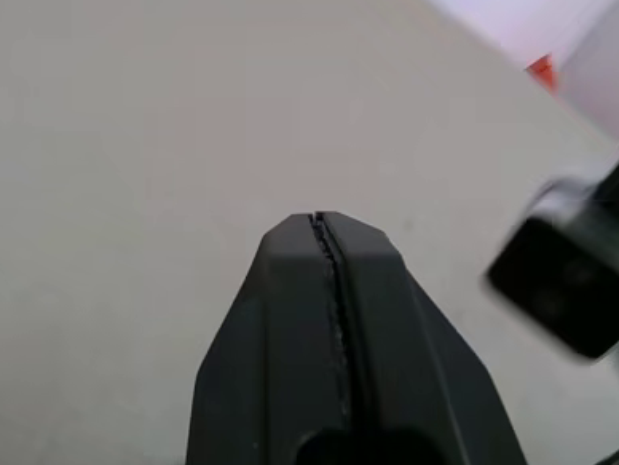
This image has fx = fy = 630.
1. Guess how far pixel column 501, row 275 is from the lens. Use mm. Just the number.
191
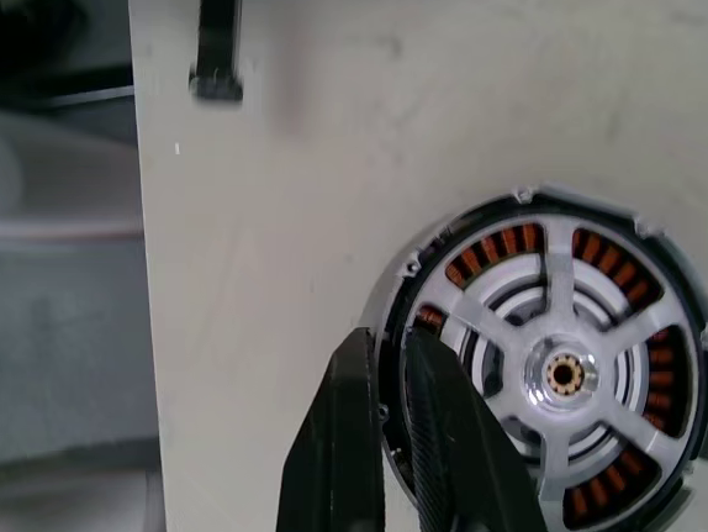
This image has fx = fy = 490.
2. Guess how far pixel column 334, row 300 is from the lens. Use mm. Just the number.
167
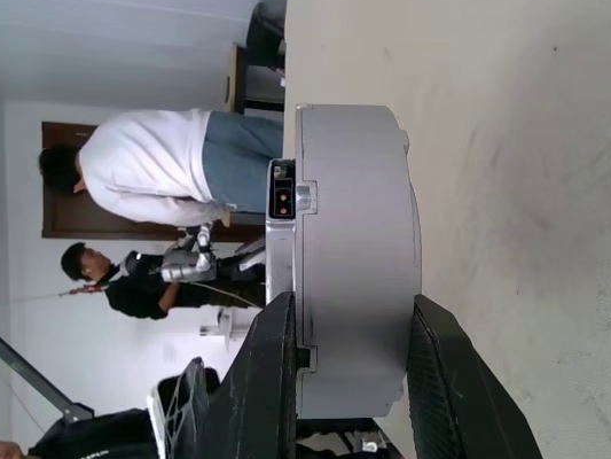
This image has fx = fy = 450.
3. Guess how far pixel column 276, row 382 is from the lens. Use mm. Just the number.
70
